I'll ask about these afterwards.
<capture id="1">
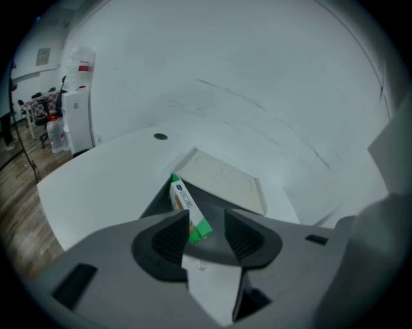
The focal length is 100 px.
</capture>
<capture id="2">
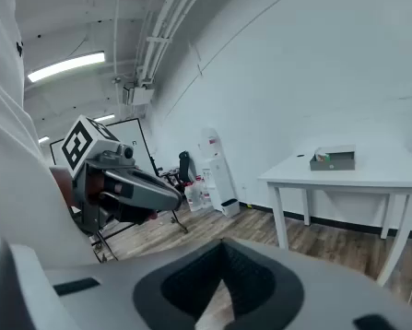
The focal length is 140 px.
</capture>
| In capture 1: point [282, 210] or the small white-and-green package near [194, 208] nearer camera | small white-and-green package near [194, 208] |
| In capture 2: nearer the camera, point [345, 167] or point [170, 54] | point [345, 167] |
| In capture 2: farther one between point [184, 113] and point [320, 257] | point [184, 113] |
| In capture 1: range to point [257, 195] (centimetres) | 24 |
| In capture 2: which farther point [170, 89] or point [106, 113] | point [106, 113] |
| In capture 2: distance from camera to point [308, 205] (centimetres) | 107 |
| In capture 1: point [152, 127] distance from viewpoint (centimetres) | 45 |
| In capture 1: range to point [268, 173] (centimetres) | 50 |
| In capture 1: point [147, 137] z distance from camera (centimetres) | 37 |
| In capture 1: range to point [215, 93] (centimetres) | 38 |
